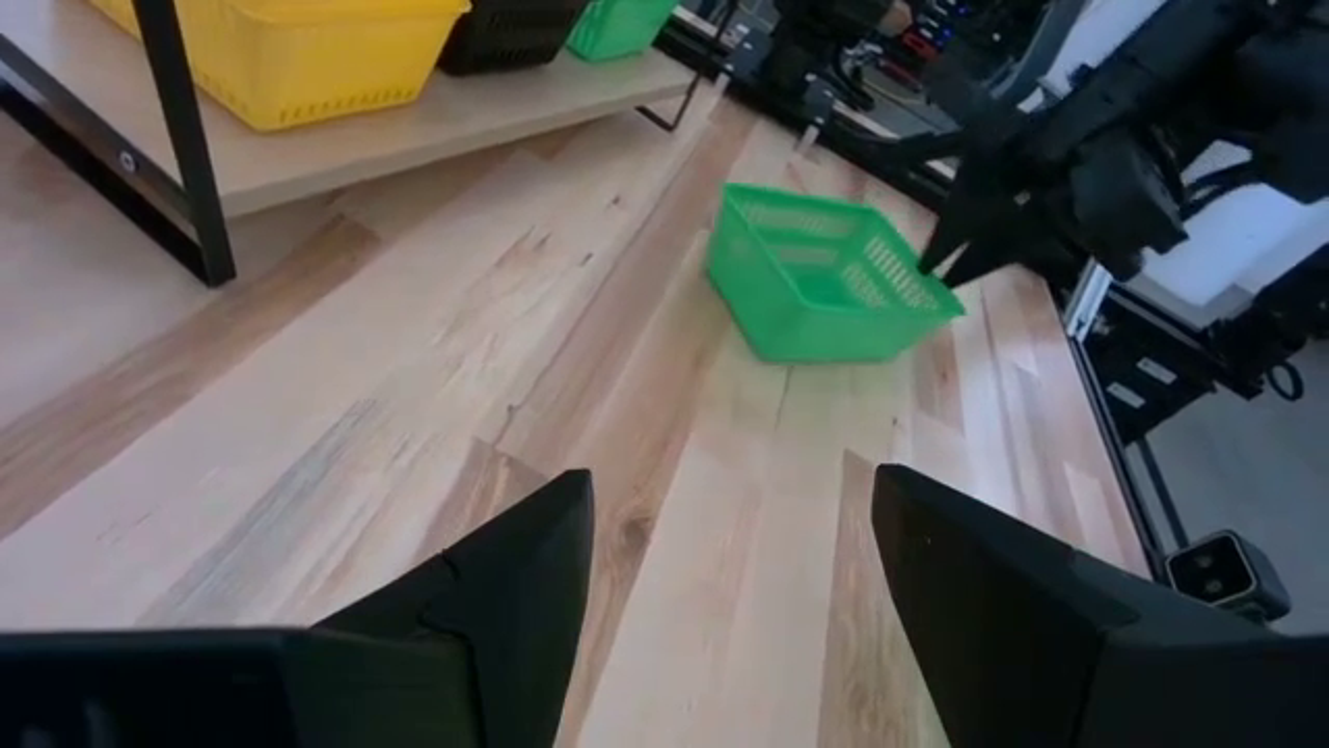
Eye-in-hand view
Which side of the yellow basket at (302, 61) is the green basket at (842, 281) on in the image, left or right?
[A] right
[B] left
[A] right

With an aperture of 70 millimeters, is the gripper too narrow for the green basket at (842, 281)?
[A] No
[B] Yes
[B] Yes

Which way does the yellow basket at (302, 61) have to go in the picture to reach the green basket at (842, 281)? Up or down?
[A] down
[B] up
[A] down

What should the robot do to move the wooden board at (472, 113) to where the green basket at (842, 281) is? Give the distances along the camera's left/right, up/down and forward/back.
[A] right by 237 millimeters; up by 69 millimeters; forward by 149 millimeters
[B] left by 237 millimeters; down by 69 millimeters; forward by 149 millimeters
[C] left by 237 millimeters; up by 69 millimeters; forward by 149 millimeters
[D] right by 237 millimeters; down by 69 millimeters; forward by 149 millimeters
[D] right by 237 millimeters; down by 69 millimeters; forward by 149 millimeters

